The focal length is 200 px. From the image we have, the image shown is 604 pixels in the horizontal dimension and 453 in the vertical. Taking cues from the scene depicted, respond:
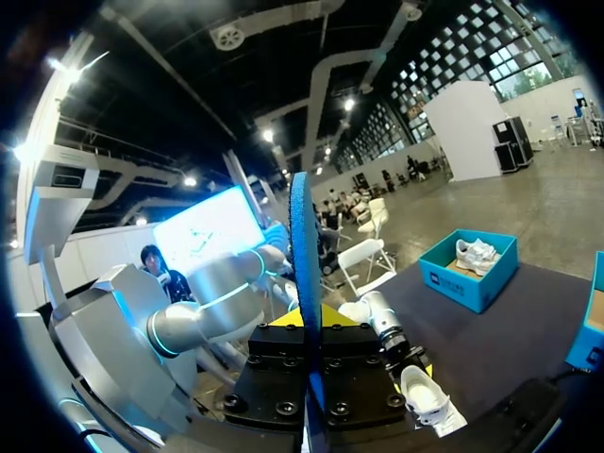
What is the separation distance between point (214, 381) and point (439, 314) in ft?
8.375

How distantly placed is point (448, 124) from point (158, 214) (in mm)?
9319

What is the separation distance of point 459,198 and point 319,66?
5154mm

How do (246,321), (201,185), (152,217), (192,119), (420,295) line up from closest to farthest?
(246,321) < (420,295) < (192,119) < (152,217) < (201,185)

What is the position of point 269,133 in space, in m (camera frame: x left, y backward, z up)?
(1.494, -5.791, 3.207)

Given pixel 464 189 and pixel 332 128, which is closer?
pixel 464 189

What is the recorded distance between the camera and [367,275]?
2.881 metres

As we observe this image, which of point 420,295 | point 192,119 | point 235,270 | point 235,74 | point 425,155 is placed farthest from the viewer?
point 425,155

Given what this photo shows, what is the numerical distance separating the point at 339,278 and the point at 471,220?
257.2 cm

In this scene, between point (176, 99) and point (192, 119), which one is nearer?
point (176, 99)

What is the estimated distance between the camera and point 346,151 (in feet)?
23.466

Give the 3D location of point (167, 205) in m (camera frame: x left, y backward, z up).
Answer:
(4.739, -5.046, 0.857)

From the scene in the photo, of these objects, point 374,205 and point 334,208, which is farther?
point 334,208

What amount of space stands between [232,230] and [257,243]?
0.904 feet

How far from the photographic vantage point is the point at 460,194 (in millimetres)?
4001

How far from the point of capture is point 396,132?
641.6 centimetres

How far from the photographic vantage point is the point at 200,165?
5.460 m

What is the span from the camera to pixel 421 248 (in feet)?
9.234

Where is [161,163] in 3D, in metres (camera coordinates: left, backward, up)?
(4.470, -4.255, 1.989)

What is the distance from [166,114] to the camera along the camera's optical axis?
320.1 centimetres

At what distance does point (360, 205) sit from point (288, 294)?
5919 mm

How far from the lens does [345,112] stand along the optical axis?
6.457 metres

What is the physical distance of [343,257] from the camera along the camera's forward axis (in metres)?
1.816
